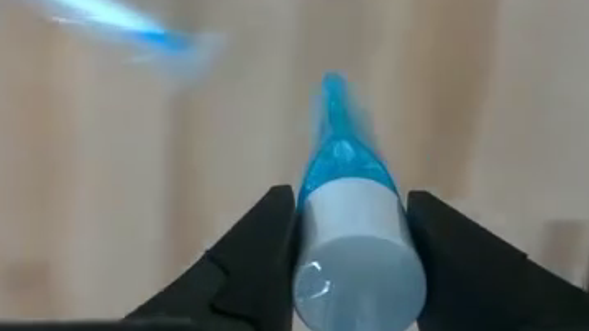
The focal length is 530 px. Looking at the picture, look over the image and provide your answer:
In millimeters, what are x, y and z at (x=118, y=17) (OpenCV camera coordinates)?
(-79, -67, 234)

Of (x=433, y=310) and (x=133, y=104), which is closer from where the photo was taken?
(x=433, y=310)

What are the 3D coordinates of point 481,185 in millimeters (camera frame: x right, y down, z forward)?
(92, 10, 261)

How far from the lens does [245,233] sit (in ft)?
0.281

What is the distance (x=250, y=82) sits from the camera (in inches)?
9.70

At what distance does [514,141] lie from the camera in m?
0.254

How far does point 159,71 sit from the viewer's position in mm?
244

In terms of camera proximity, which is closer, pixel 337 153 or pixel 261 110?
pixel 337 153

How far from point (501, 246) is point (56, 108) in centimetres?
22.6

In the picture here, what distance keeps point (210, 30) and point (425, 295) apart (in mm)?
182

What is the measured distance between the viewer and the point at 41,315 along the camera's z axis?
282 millimetres

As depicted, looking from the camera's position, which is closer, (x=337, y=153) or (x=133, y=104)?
(x=337, y=153)

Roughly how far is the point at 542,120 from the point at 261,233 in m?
0.209

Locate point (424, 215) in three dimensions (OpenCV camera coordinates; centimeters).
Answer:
(2.3, 0.9, 9.4)

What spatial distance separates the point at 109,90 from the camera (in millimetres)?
248

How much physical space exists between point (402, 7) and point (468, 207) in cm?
10.4

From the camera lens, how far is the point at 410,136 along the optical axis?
0.254 metres

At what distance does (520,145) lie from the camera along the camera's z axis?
0.255 m

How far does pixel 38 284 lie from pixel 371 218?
24.4 cm

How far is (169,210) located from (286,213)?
0.181 metres

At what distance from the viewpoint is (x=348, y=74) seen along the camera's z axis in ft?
0.804
